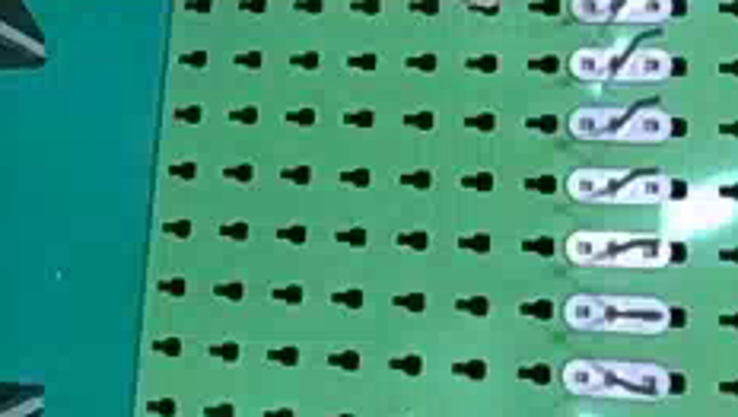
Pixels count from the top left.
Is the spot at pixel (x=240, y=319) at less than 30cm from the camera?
No

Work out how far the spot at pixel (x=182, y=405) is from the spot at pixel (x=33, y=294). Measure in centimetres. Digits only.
18.9

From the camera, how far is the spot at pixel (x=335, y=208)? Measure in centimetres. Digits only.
59.4

